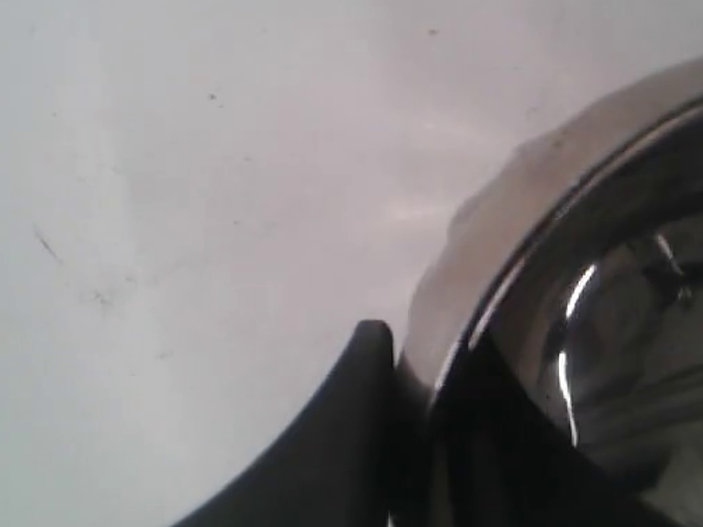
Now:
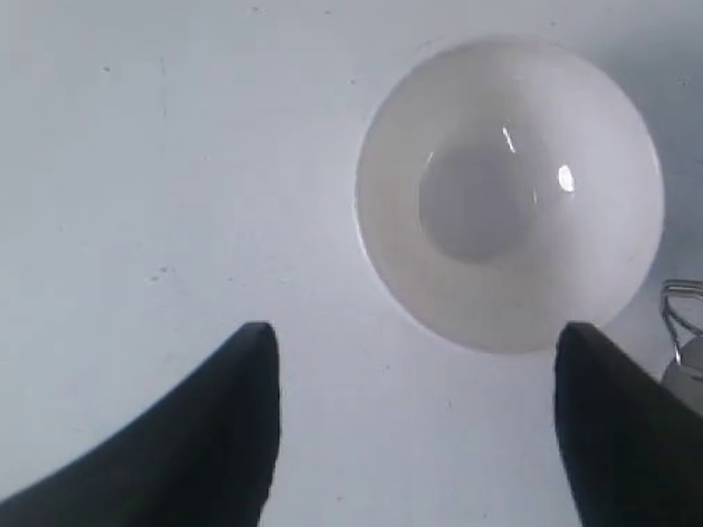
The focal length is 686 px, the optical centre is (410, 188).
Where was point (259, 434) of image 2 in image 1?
on the gripper
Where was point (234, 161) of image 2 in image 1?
out of view
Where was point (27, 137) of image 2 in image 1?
out of view
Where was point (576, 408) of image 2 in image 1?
on the gripper
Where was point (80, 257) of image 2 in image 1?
out of view
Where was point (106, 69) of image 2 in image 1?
out of view
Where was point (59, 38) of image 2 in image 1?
out of view
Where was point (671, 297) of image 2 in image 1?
out of view
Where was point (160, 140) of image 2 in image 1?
out of view
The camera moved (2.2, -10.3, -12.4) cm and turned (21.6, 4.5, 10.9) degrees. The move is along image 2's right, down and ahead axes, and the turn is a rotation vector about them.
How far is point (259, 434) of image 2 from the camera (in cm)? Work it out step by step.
Match in image 1: it moves with the camera, so can't triangulate
Estimated depth ≈ 10.4 cm
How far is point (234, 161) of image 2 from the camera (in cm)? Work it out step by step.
Match in image 1: out of view, so can't triangulate
Estimated depth ≈ 27.3 cm
